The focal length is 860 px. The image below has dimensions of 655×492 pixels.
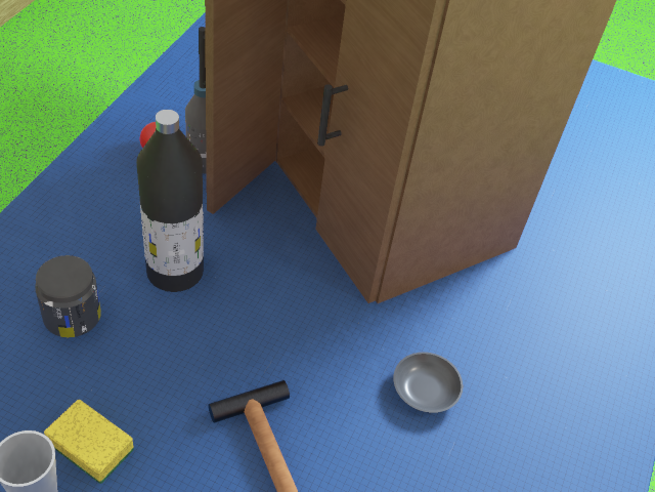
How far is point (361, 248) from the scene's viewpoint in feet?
4.237

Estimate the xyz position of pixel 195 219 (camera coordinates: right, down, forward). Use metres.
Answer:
(-0.187, -0.037, 1.222)

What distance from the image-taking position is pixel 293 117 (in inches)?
57.50

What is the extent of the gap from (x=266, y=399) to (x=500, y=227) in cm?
46.8

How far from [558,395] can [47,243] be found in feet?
2.672

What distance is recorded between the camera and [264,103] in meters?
1.379

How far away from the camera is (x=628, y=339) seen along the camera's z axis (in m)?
1.343

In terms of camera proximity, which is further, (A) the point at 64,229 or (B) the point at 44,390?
(A) the point at 64,229

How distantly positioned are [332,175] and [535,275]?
384mm

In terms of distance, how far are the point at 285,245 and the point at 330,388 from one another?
0.275m

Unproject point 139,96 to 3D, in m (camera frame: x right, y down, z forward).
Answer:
(-0.350, -0.277, 1.602)

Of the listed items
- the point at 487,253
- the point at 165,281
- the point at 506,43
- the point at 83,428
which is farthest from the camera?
the point at 487,253

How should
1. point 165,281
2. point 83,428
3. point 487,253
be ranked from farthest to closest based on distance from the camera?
point 487,253
point 165,281
point 83,428

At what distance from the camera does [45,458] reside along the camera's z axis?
3.468 feet

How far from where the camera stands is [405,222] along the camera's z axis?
1.211 m

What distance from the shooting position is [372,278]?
4.242 feet

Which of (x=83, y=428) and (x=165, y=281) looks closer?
(x=83, y=428)

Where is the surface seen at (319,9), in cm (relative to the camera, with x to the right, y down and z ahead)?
(-1.2, -36.1, 131.8)

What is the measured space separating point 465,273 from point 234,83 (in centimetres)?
47.6

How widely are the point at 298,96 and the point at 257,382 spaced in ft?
1.590

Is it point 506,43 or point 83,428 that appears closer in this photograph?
point 506,43

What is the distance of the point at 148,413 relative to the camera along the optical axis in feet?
3.858

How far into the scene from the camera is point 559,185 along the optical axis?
5.115ft
